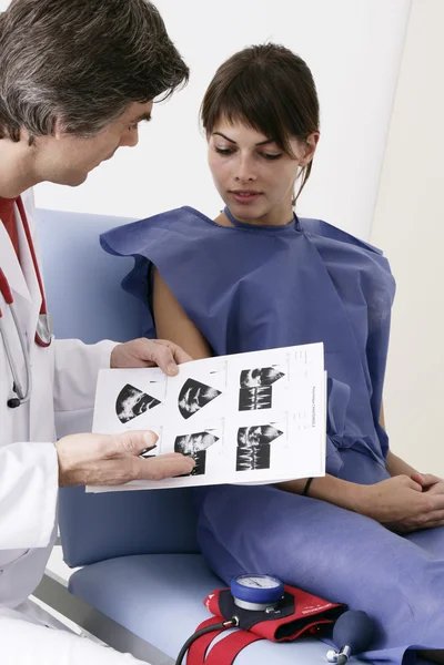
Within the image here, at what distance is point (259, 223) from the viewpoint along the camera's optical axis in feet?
6.01

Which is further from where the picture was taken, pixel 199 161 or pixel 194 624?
pixel 199 161

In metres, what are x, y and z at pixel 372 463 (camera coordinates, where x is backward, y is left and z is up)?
(-1.73, -0.29, -0.25)

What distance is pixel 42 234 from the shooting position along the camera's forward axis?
177 cm

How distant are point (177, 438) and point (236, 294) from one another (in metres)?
0.43

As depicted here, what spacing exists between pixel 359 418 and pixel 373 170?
2.10m

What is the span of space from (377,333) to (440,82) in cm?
189

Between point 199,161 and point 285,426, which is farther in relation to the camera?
point 199,161

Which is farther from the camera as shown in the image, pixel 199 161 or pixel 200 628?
pixel 199 161

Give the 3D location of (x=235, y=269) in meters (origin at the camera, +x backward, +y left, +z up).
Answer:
(-1.74, -0.03, 0.12)

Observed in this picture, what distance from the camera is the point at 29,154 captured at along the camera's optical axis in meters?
1.22

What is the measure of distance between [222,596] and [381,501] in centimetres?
34

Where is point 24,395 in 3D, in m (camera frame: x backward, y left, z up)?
(-1.24, 0.27, -0.09)

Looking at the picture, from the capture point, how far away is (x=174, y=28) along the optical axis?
9.71 ft

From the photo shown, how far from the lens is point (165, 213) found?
1.79 m

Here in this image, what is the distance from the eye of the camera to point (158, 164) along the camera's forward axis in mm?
2982

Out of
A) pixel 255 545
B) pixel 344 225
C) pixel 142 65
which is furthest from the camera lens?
pixel 344 225

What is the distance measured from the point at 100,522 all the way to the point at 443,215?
2.21m

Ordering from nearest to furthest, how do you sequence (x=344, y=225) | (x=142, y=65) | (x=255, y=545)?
(x=142, y=65), (x=255, y=545), (x=344, y=225)

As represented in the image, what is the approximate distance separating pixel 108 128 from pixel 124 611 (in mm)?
745

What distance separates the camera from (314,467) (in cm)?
121

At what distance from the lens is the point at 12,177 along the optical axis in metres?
1.24

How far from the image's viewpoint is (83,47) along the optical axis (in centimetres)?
115
